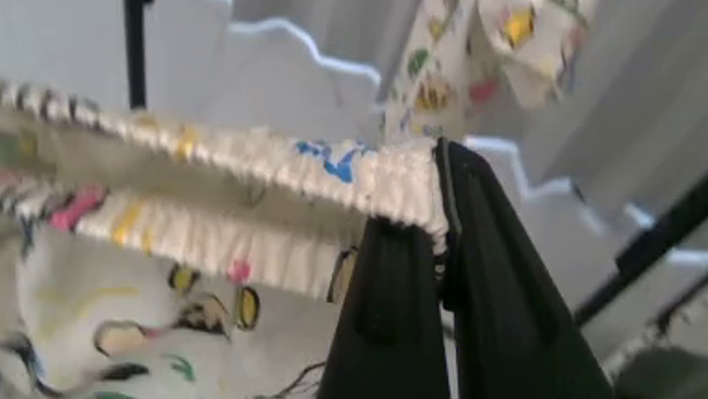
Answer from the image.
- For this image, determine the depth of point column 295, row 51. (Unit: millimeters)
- 1457 millimeters
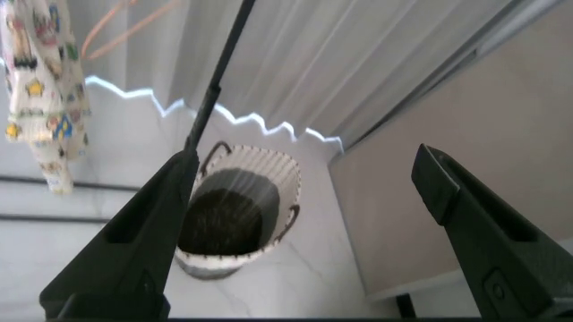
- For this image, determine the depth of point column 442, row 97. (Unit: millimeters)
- 1273 millimeters
